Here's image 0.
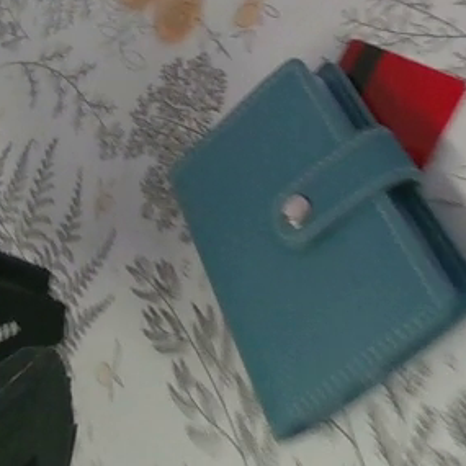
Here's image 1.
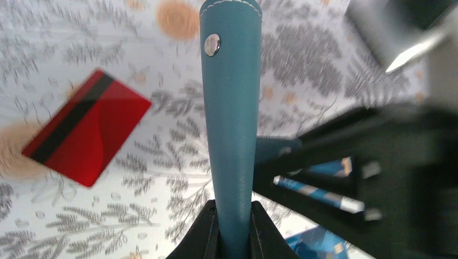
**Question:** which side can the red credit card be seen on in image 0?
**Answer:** Right.

